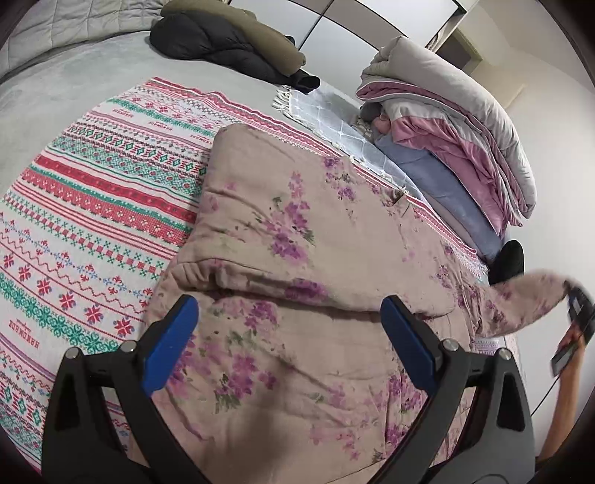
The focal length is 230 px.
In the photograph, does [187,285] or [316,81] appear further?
[316,81]

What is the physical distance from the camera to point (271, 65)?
0.56 meters

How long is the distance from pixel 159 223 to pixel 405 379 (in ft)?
1.00

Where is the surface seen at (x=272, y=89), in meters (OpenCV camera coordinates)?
(-0.046, -0.412, 0.549)

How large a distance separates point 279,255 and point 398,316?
106 millimetres

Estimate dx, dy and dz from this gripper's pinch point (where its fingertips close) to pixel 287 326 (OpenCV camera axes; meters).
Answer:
(-0.001, 0.034, 0.036)

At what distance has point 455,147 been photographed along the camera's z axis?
0.52 metres

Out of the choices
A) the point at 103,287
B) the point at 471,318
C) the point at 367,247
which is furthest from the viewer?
the point at 471,318

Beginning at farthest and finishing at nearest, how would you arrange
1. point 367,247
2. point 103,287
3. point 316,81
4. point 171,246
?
point 316,81 → point 367,247 → point 171,246 → point 103,287

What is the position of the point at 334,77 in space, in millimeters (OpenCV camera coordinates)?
(365, -1281, 1503)

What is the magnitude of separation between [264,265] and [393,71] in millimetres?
655

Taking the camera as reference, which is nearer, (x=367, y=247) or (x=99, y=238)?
(x=99, y=238)

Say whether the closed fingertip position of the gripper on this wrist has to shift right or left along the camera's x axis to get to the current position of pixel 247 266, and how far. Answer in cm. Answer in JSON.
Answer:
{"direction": "left", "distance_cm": 2.9}

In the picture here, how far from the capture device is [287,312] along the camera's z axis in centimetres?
17.2

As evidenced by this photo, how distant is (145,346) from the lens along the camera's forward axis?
6.6 cm

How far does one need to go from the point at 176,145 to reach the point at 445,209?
0.80 m

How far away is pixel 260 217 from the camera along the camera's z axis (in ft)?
0.63

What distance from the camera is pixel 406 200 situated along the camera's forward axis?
44.9 centimetres

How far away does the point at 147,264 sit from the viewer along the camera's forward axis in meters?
0.17

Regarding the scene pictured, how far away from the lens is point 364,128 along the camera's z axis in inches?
25.47

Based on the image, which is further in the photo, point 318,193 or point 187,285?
point 318,193

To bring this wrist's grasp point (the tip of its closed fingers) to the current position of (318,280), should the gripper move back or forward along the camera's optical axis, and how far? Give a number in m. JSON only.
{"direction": "forward", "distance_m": 0.054}

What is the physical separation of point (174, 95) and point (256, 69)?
0.34 meters

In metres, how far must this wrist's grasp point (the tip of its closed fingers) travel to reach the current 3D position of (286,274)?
0.04

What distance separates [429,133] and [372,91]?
0.20 m

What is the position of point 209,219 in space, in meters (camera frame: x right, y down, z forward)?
(-0.061, -0.014, 0.171)

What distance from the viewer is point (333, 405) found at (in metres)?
0.15
